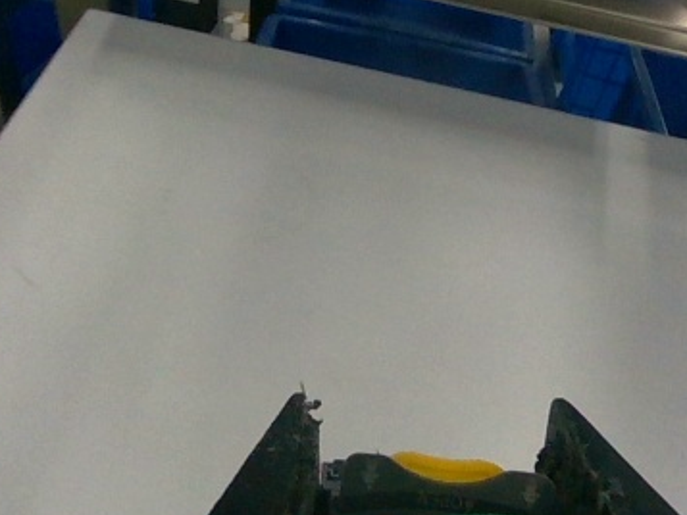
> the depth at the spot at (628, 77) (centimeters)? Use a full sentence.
The distance from the camera to the spot at (628, 77) is 118 centimeters.
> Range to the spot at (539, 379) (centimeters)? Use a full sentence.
The spot at (539, 379) lies at roughly 36 centimeters from the camera.
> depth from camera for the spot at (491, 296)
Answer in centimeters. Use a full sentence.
The distance between the lens and the spot at (491, 296) is 39 centimeters.
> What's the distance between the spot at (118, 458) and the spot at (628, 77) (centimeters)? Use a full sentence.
The distance separating the spot at (118, 458) and the spot at (628, 77) is roughly 108 centimeters.
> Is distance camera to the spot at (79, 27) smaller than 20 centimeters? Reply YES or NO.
NO
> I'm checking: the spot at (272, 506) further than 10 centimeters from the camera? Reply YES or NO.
NO
